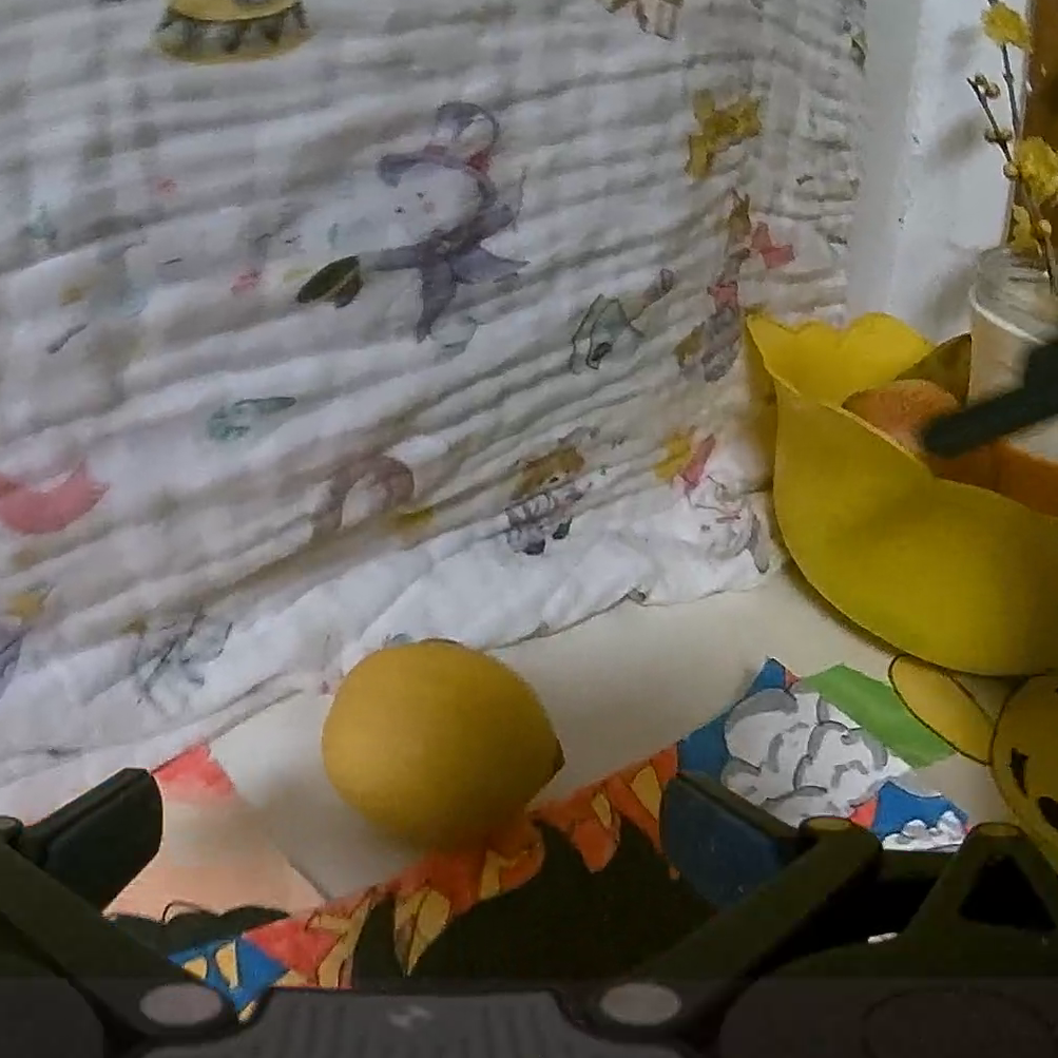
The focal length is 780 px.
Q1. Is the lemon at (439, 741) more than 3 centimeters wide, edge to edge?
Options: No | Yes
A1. Yes

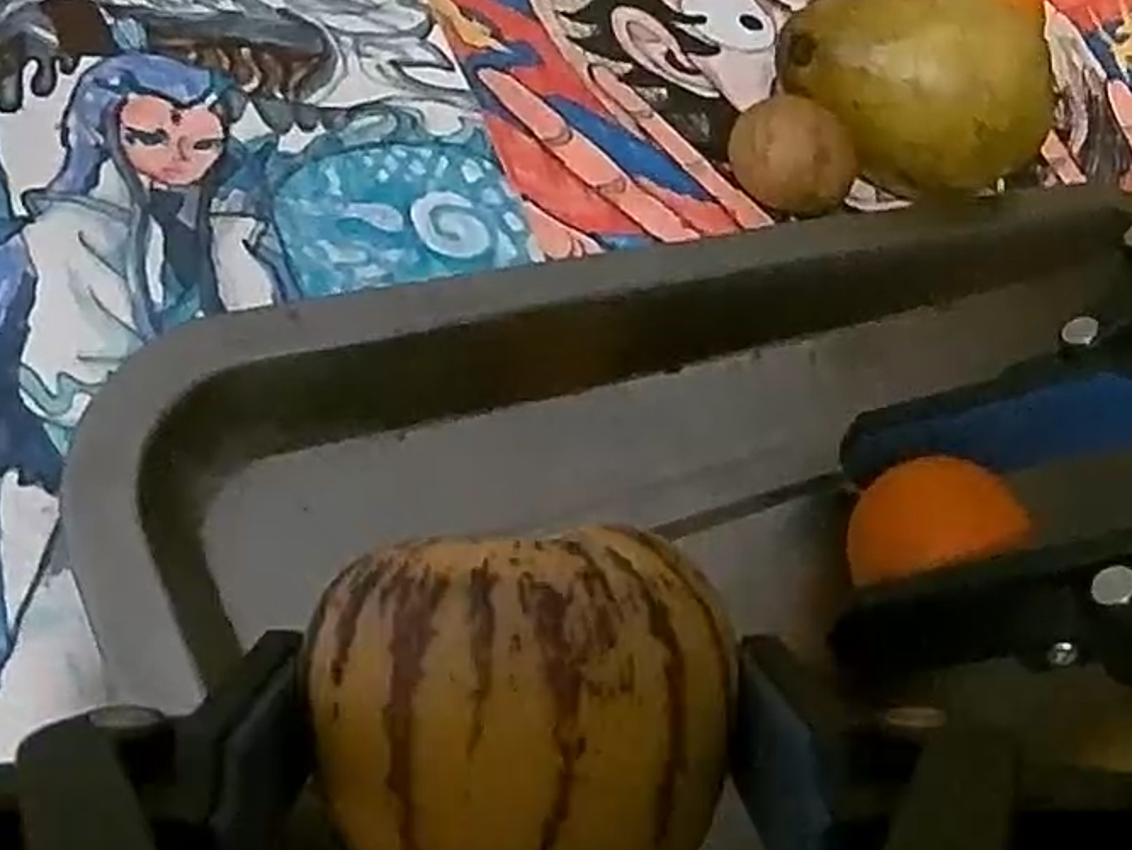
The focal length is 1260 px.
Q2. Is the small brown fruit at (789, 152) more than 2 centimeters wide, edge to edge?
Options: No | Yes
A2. Yes

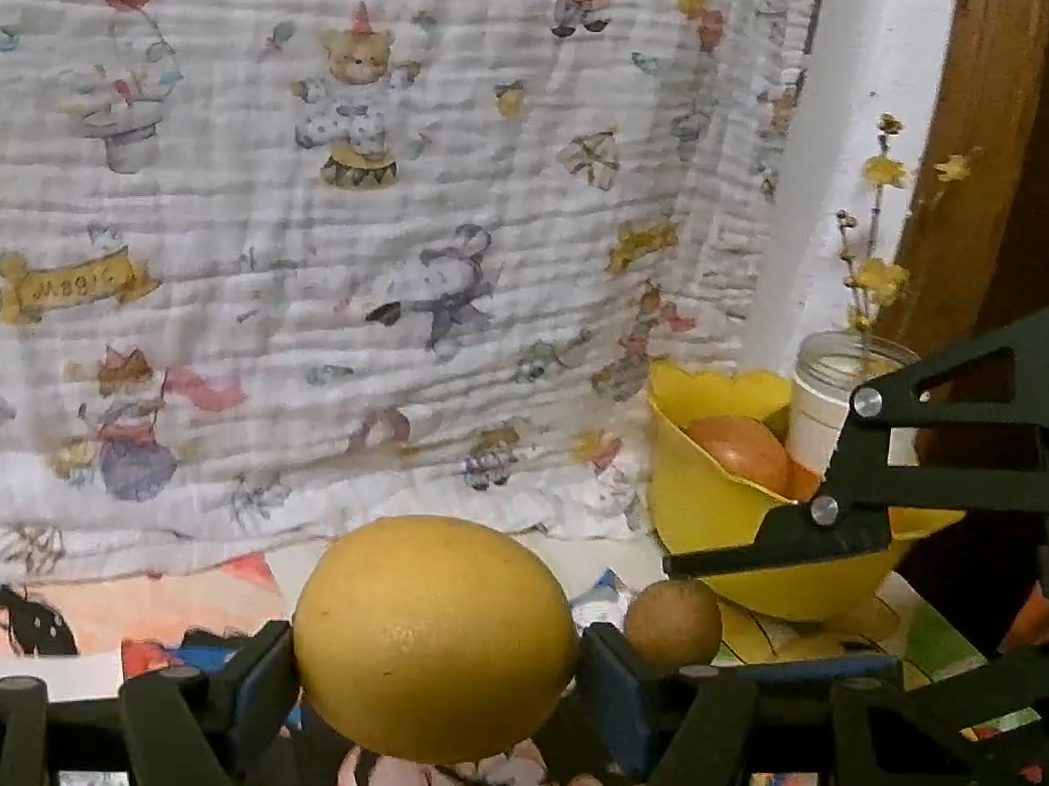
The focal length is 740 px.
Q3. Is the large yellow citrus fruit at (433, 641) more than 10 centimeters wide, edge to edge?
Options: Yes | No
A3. No

